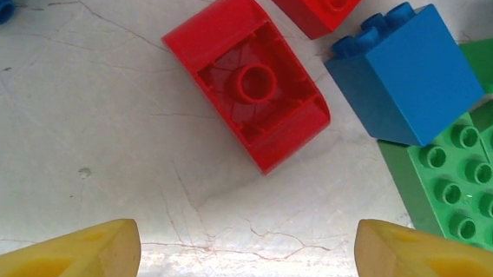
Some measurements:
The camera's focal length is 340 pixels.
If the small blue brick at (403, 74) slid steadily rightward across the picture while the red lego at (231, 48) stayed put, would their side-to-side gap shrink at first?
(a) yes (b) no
(b)
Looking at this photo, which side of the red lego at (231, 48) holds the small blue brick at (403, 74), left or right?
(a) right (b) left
(a)
